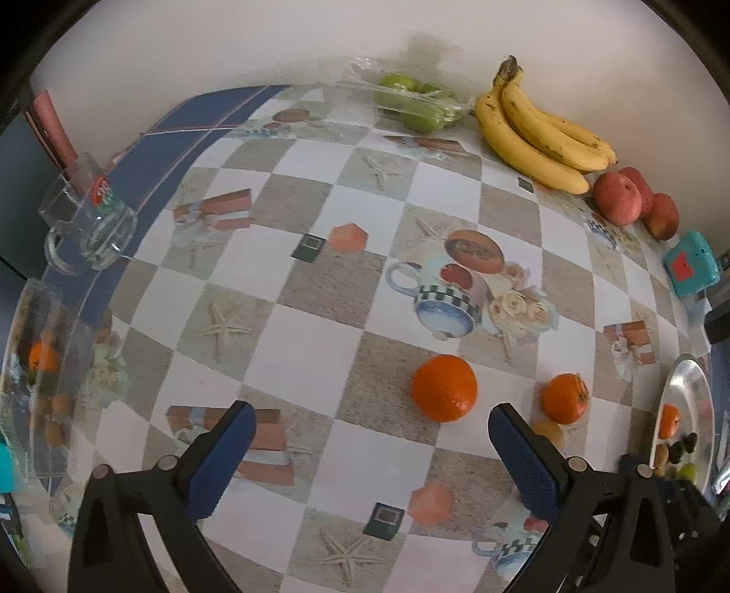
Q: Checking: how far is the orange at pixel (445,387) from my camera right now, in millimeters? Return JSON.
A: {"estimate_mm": 144}
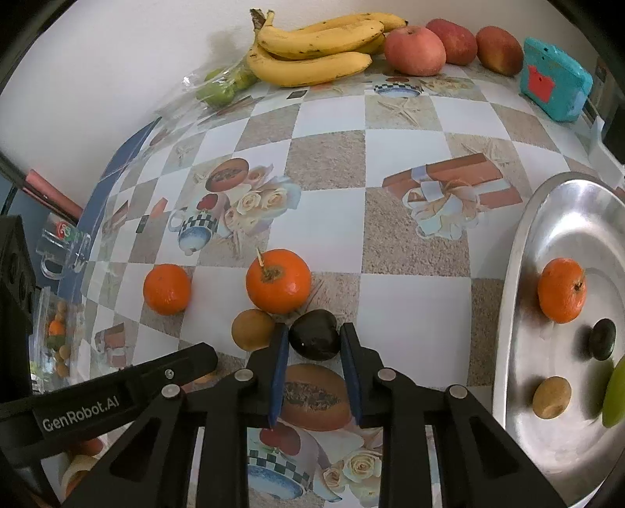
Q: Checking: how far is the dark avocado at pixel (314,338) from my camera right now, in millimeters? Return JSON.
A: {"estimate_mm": 113}
